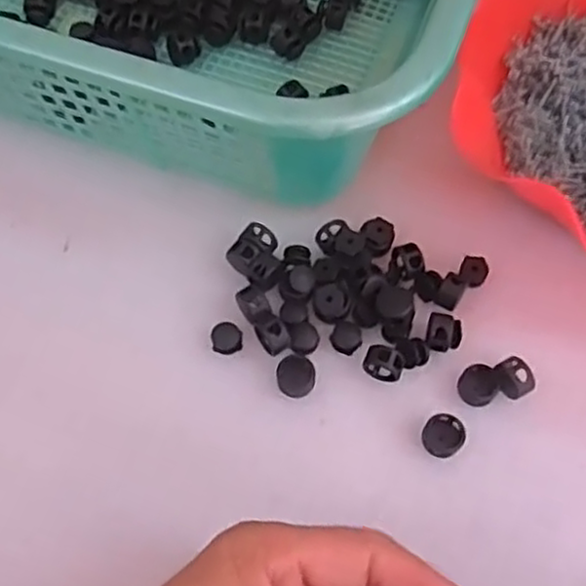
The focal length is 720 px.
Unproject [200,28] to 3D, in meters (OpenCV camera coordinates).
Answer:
(-0.052, -0.148, 0.401)

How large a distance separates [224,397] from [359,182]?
12.6 centimetres

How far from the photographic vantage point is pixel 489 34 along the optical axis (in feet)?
1.23

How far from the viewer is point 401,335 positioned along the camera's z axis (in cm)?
32.0

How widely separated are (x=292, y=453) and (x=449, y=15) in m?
0.19

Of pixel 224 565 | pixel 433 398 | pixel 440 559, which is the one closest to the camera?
pixel 224 565

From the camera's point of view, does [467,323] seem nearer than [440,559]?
No

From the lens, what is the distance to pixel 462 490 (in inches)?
11.65

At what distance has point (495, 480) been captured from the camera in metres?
0.30

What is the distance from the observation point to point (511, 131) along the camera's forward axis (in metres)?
0.35

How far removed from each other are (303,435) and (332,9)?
244mm

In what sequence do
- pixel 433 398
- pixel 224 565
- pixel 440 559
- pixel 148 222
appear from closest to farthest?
1. pixel 224 565
2. pixel 440 559
3. pixel 433 398
4. pixel 148 222

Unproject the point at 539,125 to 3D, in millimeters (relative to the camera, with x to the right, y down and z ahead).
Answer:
(123, -84, 355)

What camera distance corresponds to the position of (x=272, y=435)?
1.018 ft

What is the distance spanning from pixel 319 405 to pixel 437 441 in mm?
53

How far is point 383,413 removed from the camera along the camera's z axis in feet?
1.02

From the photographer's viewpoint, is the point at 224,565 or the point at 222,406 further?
the point at 222,406

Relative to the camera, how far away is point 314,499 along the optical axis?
11.79 inches

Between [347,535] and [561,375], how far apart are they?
0.14 metres

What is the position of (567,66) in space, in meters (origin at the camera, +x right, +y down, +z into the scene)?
(0.142, -0.117, 0.367)

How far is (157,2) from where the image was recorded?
398mm

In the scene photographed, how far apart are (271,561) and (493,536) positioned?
0.11 meters

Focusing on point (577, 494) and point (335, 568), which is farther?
point (577, 494)
